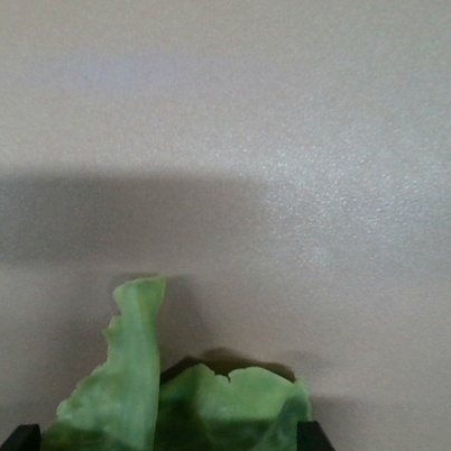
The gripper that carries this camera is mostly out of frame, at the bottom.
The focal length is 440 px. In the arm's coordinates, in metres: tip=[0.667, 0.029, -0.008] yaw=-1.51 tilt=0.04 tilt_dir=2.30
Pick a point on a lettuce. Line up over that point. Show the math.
Lettuce: pixel (185, 449)
Spot straight below the gripper: (170, 429)
Gap right in the picture: about 0.006 m
Gap up in the picture: about 0.004 m
Picture right, in the arm's axes = (cos(yaw), sin(yaw)) = (cos(-1.51), sin(-1.51)) = (0.061, -0.998)
Picture up, in the arm's axes = (-sin(yaw), cos(yaw)) = (0.998, 0.061)
Move = gap right * picture right + gap up * picture up = 0.006 * (0.061, -0.998) + 0.004 * (0.998, 0.061) = (0.004, -0.006) m
Goal = tip + move = (0.667, 0.029) + (0.004, -0.006) = (0.671, 0.023) m
Distance to move = sqrt(0.004^2 + (-0.006)^2) = 0.007 m
Lined up already (within 0.02 m)? 0.007 < 0.02, so yes
